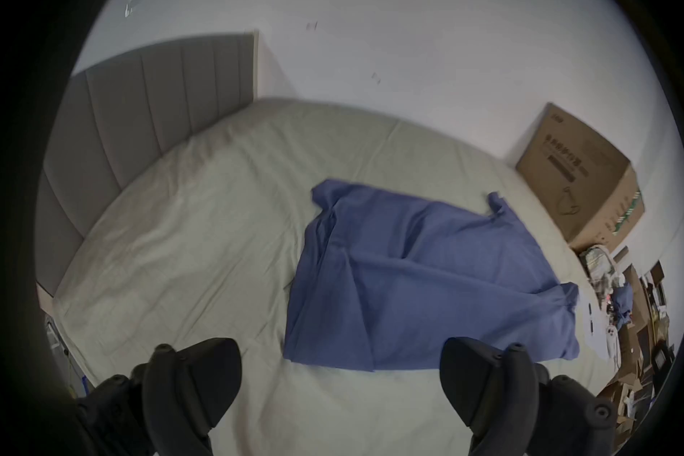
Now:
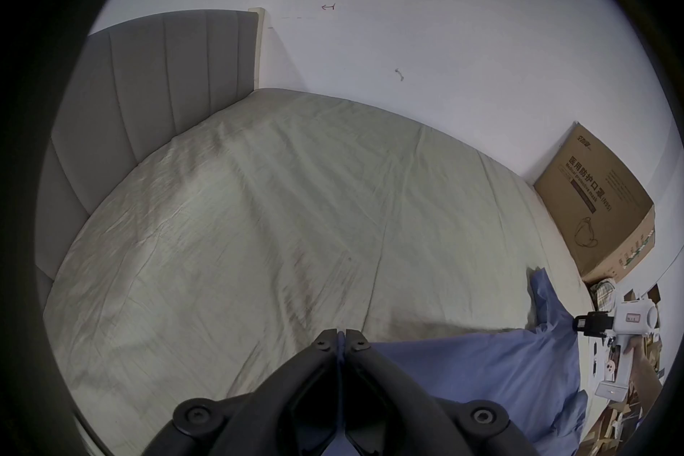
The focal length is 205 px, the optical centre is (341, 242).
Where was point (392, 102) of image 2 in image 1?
[373, 103]
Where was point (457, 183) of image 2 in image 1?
[423, 159]
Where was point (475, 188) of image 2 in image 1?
[442, 163]
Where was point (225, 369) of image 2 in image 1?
[228, 262]
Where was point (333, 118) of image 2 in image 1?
[319, 117]
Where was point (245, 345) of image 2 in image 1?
[245, 246]
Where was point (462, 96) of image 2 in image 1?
[434, 91]
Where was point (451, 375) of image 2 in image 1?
[405, 277]
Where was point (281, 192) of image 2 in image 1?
[277, 164]
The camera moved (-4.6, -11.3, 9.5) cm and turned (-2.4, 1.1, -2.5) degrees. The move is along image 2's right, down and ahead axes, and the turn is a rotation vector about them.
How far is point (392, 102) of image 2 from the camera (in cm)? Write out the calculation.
In image 1: (373, 103)
Lens distortion: too large to triangulate
Estimated depth ≈ 70.2 cm
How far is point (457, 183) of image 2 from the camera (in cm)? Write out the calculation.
In image 1: (423, 159)
Lens distortion: too large to triangulate
Estimated depth ≈ 45.6 cm
